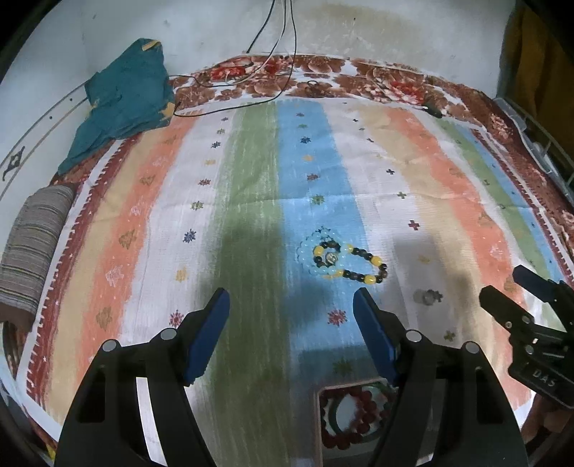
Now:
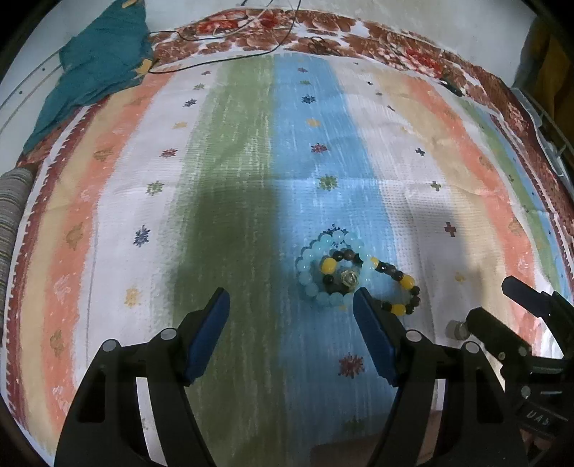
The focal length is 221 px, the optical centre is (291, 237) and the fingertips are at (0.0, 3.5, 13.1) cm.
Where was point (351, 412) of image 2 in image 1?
[339, 353]
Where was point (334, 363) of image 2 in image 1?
[324, 315]
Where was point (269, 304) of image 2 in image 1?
[278, 274]
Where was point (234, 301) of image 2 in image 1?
[255, 272]
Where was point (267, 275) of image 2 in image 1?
[277, 258]
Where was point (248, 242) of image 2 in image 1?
[264, 238]
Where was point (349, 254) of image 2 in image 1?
[332, 243]
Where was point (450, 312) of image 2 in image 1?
[416, 283]
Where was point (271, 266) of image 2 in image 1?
[280, 252]
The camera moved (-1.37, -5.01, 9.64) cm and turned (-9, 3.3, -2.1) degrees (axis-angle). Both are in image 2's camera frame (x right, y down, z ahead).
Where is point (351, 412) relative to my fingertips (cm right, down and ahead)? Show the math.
In image 1: (339, 353)
Lens distortion: too large to triangulate
Estimated depth ≈ 13.3 cm
Right of the camera ≈ 4.9 cm
Down from the camera ≈ 14.3 cm
From the fingertips = (right, down, depth) - fingertips = (4.9, 14.3, 13.3) - (0.0, 3.5, 13.1) = (4.9, 10.8, 0.2) cm
Between the fingers? no
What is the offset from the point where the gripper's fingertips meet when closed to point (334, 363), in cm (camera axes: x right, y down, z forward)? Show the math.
In image 1: (324, 315)
Lens distortion: too large to triangulate
Estimated depth ≈ 15.2 cm
Right of the camera ≈ 3.5 cm
Down from the camera ≈ 10.0 cm
From the fingertips = (right, down, depth) - fingertips = (3.5, 10.0, 15.2) - (0.0, 3.5, 13.1) = (3.5, 6.5, 2.1) cm
Between the fingers? no
